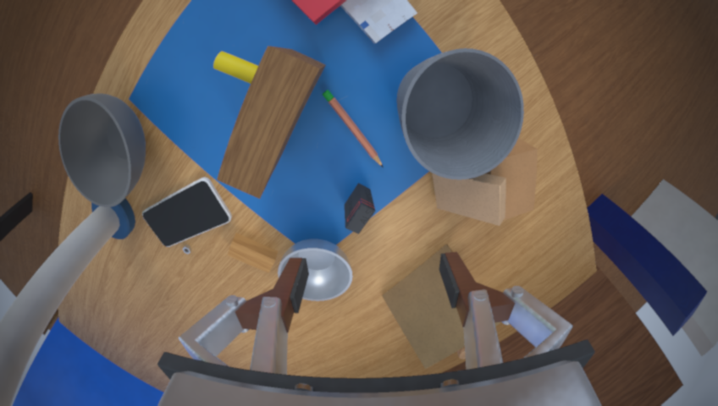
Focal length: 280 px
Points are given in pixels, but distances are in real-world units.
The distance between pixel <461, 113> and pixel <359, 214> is 16.9 cm.
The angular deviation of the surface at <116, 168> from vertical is 45°.
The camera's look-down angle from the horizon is 60°.
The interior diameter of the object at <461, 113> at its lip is 11.5 cm.
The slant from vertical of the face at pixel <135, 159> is 4°.
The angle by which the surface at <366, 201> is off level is 89°.
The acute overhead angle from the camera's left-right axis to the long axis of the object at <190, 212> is 20°.
